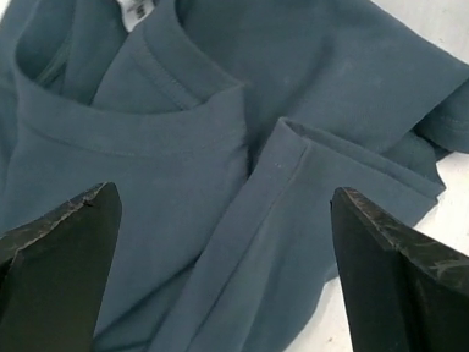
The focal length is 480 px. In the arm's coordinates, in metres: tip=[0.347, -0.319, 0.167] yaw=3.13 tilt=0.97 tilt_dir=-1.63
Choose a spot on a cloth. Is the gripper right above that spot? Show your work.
Cloth: pixel (237, 91)
Where the gripper would land: (219, 193)
Error right in the image ≈ 0.009 m
Error up in the image ≈ 0.053 m
Image right, in the arm's axes = (cos(yaw), sin(yaw)) = (cos(3.13), sin(3.13)) = (-1.000, 0.012)
Image up, in the arm's axes = (-sin(yaw), cos(yaw)) = (-0.012, -1.000)
Move = error right * image right + error up * image up = 0.009 * (-1.000, 0.012) + 0.053 * (-0.012, -1.000) = (-0.010, -0.053) m
Target = tip + move = (0.347, -0.319) + (-0.010, -0.053) = (0.337, -0.372) m
Length of the move = sqrt((-0.010)^2 + (-0.053)^2) = 0.054 m
Lined up (within 0.02 m)? 0.054 >= 0.02, so no
